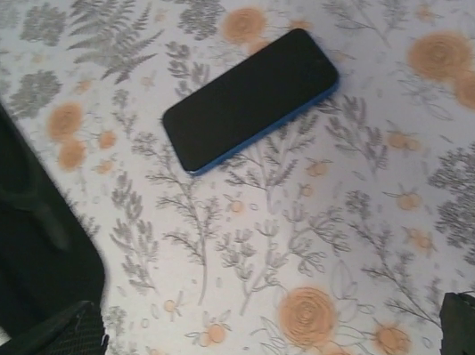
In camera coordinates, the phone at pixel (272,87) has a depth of 31.2 cm.
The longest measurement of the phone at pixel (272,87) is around 14.5 cm.
